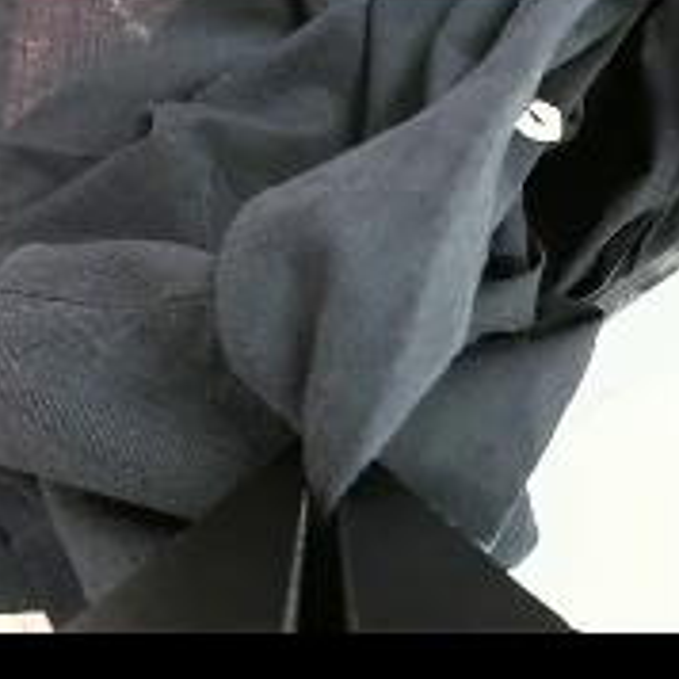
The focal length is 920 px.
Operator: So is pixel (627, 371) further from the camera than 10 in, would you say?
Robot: yes
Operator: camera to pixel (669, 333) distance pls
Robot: Estimated at 20.8 in.
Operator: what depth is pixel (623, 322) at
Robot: I'd say 20.2 in.
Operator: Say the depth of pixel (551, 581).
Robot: It's 20.0 in away.
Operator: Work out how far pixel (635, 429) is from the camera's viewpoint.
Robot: Around 20.6 in.
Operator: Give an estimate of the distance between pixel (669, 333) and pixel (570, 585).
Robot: roughly 6.0 in
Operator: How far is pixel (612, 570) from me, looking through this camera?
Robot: Close to 20.7 in.
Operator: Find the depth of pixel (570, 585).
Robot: It's 20.2 in away.
